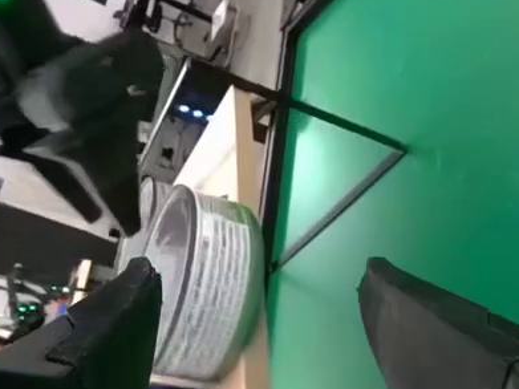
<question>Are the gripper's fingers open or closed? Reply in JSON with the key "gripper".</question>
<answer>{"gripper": "open"}</answer>
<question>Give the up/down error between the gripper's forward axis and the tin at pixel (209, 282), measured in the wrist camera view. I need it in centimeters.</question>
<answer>3.2 centimeters down</answer>
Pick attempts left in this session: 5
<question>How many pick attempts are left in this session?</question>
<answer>5 pick attempts</answer>
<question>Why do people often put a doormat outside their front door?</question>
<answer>It lets people wipe dirt and water off their shoes before they come inside.</answer>
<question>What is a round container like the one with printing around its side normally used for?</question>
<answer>Holding or storing things</answer>
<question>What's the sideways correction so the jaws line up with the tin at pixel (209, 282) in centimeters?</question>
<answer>1.4 centimeters to the left</answer>
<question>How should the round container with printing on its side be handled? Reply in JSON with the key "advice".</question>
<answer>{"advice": "Grip it evenly on opposite sides, lift it gently and keep it level in case it has something inside."}</answer>
